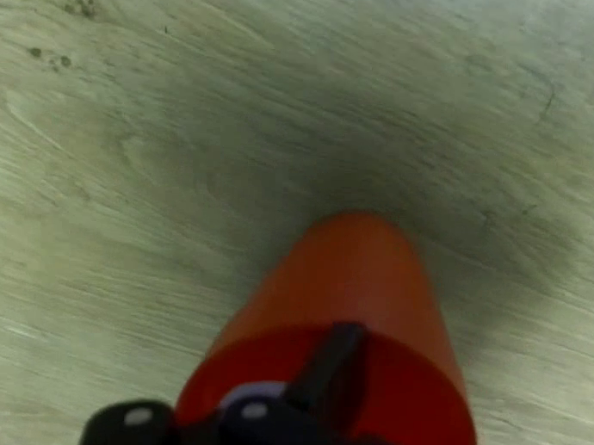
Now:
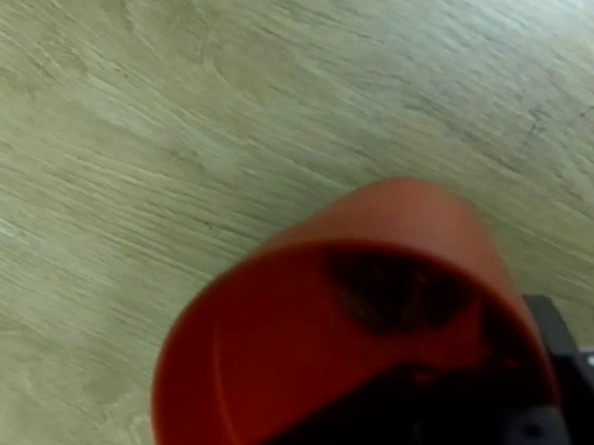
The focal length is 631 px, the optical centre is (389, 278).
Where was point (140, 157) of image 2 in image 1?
[147, 266]
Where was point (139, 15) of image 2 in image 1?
[135, 151]
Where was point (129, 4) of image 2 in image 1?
[125, 143]
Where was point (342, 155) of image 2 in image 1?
hidden
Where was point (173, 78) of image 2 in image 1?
[171, 201]
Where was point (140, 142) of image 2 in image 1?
[146, 254]
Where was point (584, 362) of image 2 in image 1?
on the gripper
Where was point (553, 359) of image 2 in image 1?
on the gripper
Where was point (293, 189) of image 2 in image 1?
hidden
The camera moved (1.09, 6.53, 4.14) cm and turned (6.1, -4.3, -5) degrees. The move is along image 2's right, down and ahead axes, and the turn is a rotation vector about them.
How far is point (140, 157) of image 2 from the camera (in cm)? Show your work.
Match in image 1: (147, 266)
Lens distortion: small
Without the rotation = (147, 266) rotated by (-6.1, 4.3, 5) degrees = (198, 314)
Shift in y = 314 - 157 = 157 px
Pixels from centre = 314 - 278 = 36 px
Depth = (focal length * move down - pixels from centre * move ahead) / shift = (631 * 6.53 - 36 * 4.14) / 157 = (4120.43 - 149.04) / 157 = 3971.39 / 157 = 25.3 cm
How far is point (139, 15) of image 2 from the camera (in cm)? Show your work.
Match in image 1: (135, 151)
Lens distortion: small
Without the rotation = (135, 151) rotated by (-6.1, 4.3, 5) degrees = (201, 203)
Shift in y = 203 - 15 = 188 px
Pixels from centre = 203 - 278 = -75 px
Depth = (focal length * move down - pixels from centre * move ahead) / shift = (631 * 6.53 - (-75) * 4.14) / 188 = (4120.43 - (-310.5)) / 188 = 4430.93 / 188 = 23.6 cm
